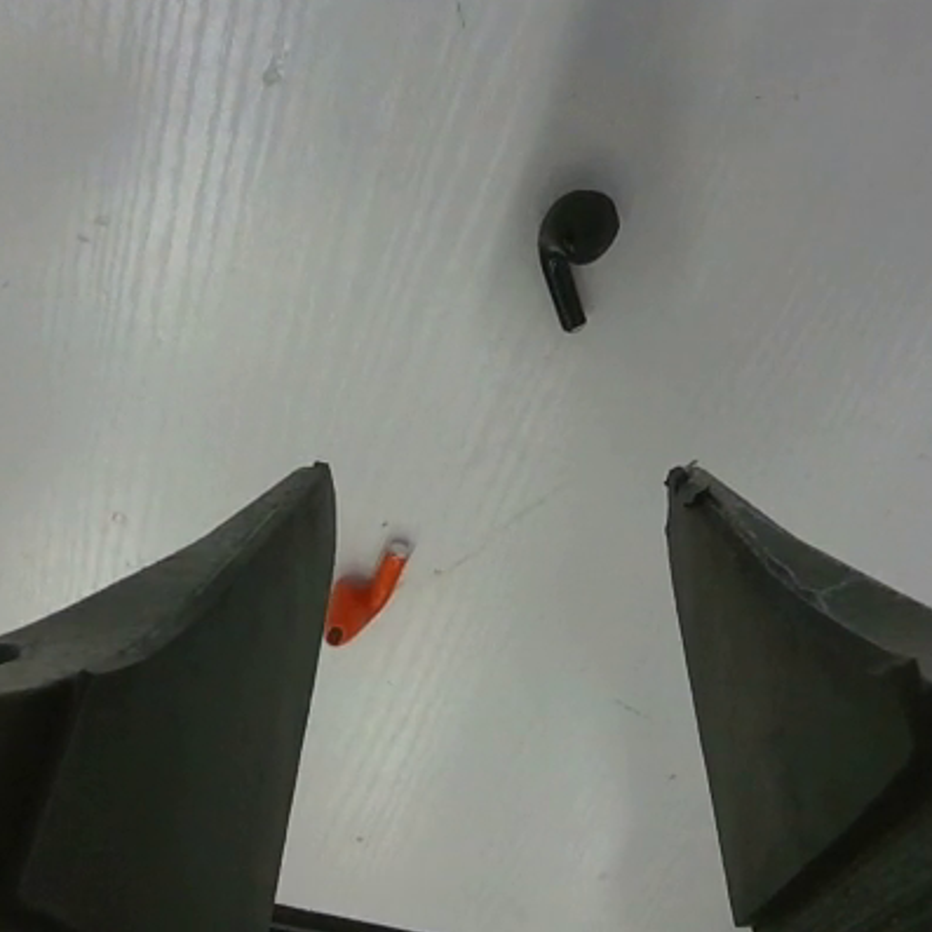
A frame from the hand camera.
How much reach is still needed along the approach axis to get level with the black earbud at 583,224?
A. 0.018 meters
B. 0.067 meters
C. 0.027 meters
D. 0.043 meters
B
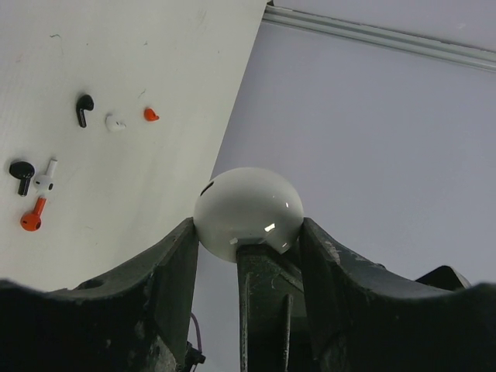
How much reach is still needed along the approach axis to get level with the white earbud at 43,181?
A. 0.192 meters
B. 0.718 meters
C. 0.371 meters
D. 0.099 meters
D
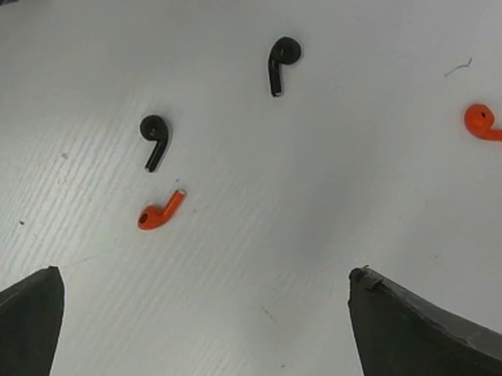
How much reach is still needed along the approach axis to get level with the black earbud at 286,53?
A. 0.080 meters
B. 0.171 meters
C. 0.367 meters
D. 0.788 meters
B
